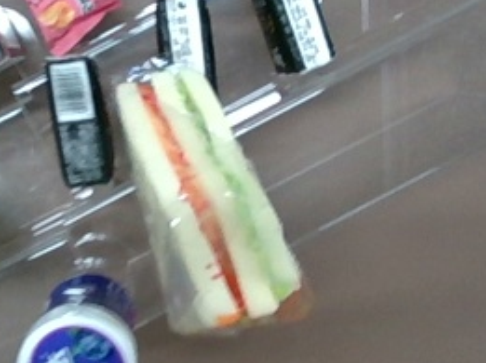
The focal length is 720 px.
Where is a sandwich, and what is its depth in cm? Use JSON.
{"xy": [228, 267], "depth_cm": 31.7}
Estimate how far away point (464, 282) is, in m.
0.575
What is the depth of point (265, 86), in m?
0.536
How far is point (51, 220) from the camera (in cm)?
53.5
